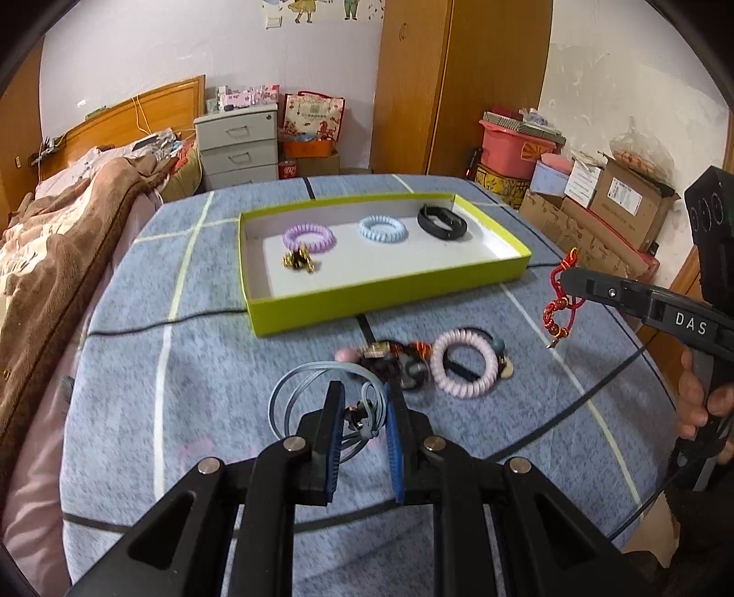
Operator: From the camera's point of view, which is nearer: the pink bin @ (514, 147) or the yellow-green tray @ (321, 306)?
Robot: The yellow-green tray
Operator: Report the point-to-point distance between the yellow-green tray @ (321, 306) and pixel (315, 125). Measure in millimetres.
Robot: 1592mm
Operator: Farther one, pixel (137, 223) or the gold trinket @ (299, 262)?
Robot: Pixel (137, 223)
Operator: What distance separates pixel (304, 403) from the camera (millimetres)?
Robot: 166mm
Operator: Quick one: depth of pixel (192, 442) (millimetres)?
Robot: 135mm
Operator: For this image, determine the depth of pixel (315, 125). Measure in millimetres.
Robot: 1334mm
Operator: closest to cam between pixel (266, 442) and pixel (464, 478)?
Robot: Pixel (464, 478)
